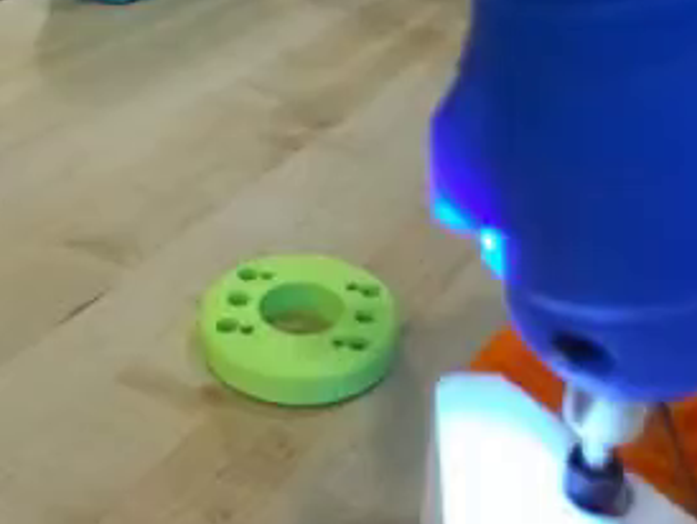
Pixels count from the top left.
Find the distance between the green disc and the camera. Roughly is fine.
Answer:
443 mm
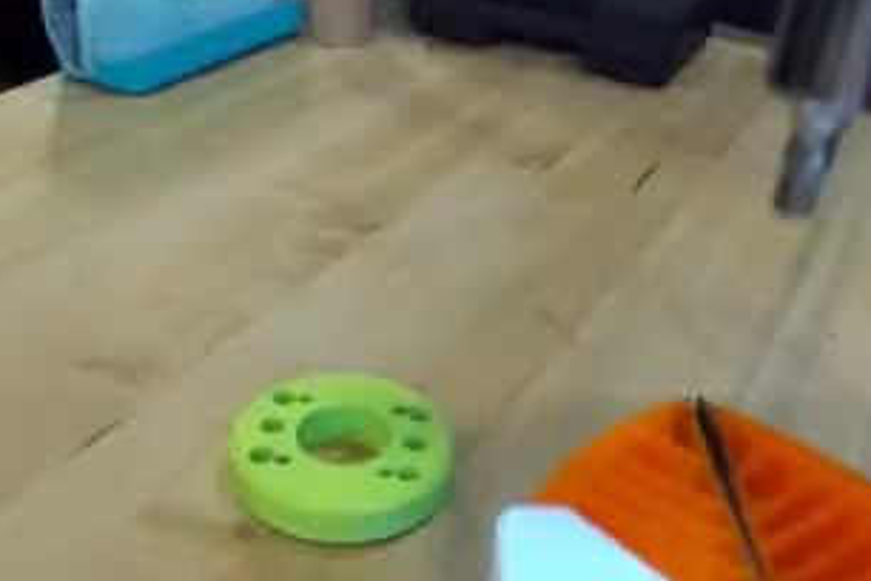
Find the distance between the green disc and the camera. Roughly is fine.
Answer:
442 mm
